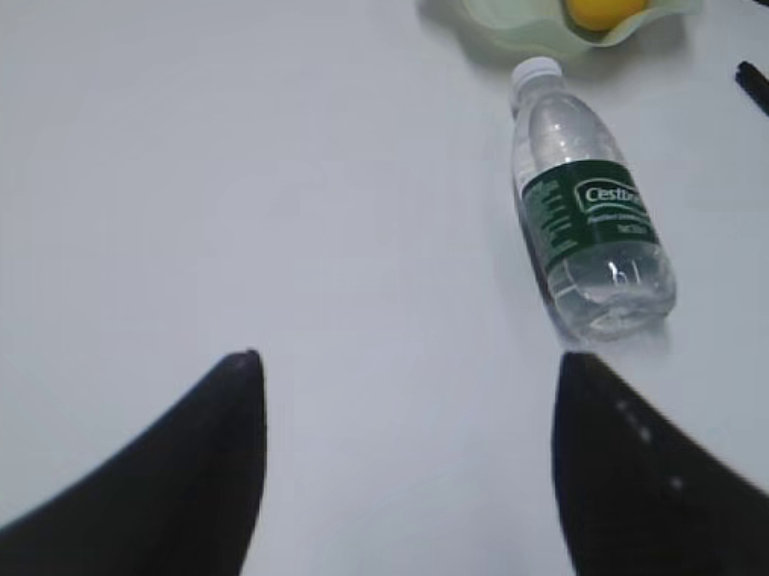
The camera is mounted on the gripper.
gripper opening for the bottle seen at <601, 256> (cm): 5.8
the bottle seen at <601, 256> depth value (cm): 35.6
